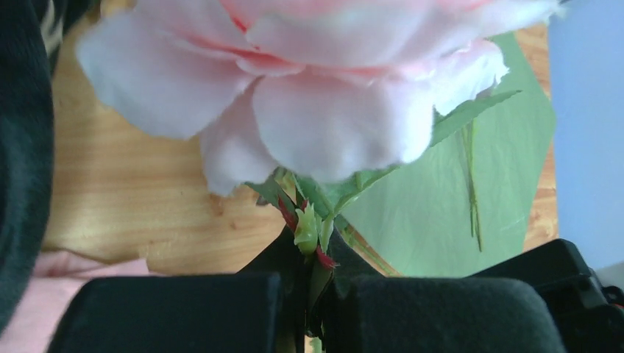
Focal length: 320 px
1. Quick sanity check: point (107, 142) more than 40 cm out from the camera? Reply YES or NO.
NO
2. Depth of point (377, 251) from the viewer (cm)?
43.1 cm
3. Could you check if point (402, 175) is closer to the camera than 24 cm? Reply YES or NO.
NO
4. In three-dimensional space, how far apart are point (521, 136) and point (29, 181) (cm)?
76.0 cm
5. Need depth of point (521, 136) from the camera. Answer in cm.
65.4 cm
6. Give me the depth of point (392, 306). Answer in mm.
33 mm
